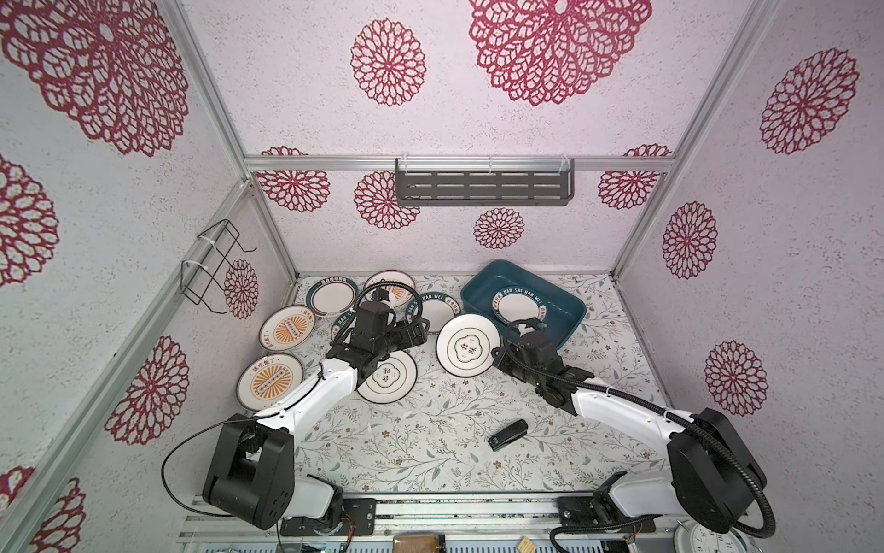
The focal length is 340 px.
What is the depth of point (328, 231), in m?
1.15
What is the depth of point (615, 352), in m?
1.03
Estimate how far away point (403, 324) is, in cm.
76.8
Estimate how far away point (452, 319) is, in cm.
95.3
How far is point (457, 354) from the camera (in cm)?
91.8
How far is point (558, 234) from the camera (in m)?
1.17
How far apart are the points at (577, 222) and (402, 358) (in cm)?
72.3
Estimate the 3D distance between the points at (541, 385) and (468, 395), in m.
0.32
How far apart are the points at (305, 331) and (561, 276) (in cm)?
89.7
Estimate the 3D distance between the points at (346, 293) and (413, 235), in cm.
30.5
